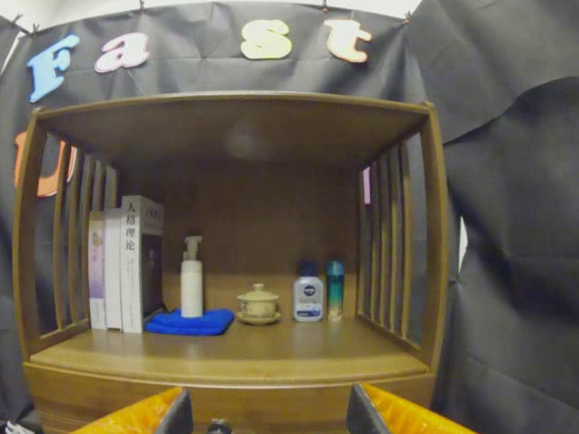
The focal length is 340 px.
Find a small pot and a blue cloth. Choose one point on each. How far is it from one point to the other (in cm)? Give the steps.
Small pot: pixel (255, 301), depth ~ 63.5 cm
Blue cloth: pixel (166, 322), depth ~ 56.6 cm
Difference in the image plane ~ 15.9 cm
Depth difference = 63.5 - 56.6 = 6.9 cm
Distance = sqrt(difference in the image plane**2 + depth difference**2) = sqrt(15.9**2 + 6.9**2) = 17.3 cm
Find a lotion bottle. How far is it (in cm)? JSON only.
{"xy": [190, 270], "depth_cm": 66.1}
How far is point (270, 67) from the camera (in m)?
1.070
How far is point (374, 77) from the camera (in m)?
1.077
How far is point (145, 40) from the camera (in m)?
1.007
